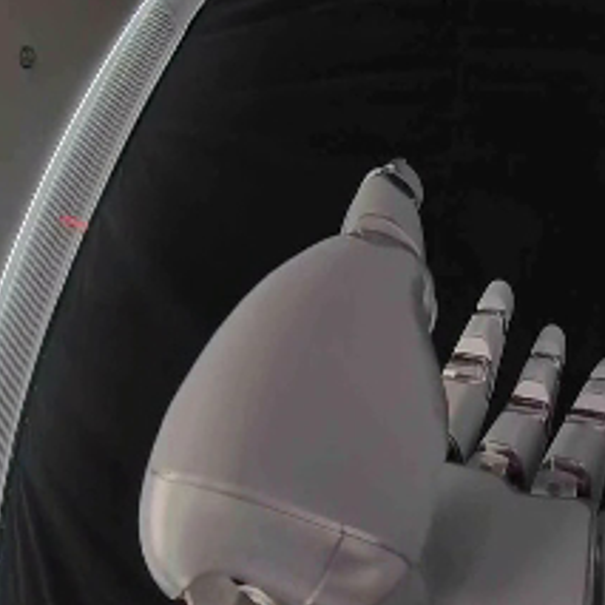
What is the depth value of point (521, 92)? Measure in mm. Roughly is fine. roughly 640 millimeters
What is the depth value of point (103, 495)? Measure in mm. Roughly is fine. roughly 1008 millimeters
What is the depth value of point (299, 231)? Measure in mm. Roughly is fine. roughly 852 millimeters
